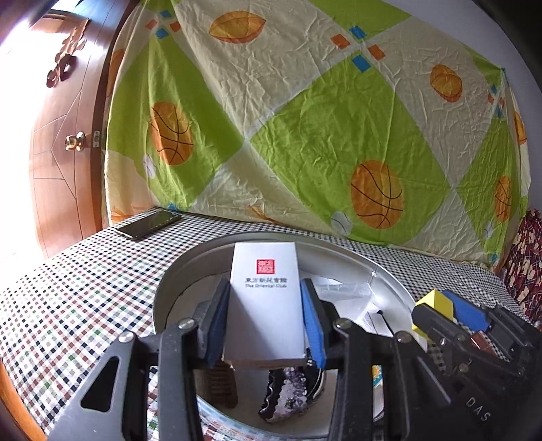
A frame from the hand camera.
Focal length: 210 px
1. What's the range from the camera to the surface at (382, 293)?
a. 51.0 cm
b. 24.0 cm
b.
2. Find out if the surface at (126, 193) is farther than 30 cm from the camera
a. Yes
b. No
a.
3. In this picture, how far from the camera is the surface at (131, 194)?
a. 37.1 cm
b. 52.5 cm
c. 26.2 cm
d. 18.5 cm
b.
